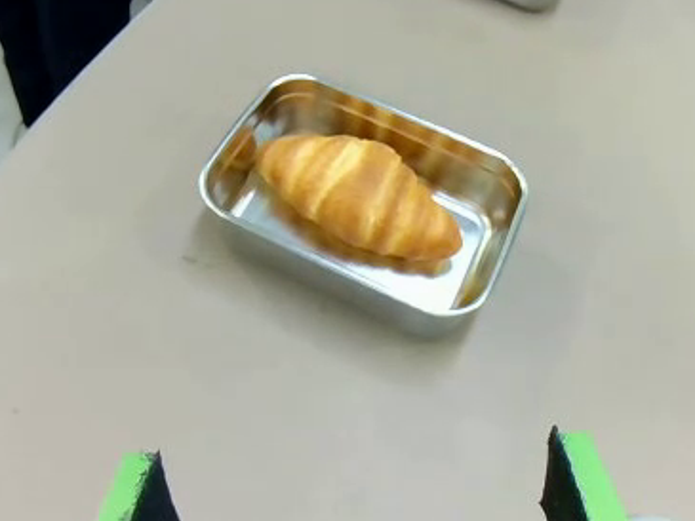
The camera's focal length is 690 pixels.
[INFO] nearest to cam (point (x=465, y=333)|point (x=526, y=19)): Point (x=465, y=333)
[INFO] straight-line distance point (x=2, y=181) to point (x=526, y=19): 46.3 cm
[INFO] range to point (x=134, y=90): 50.5 cm
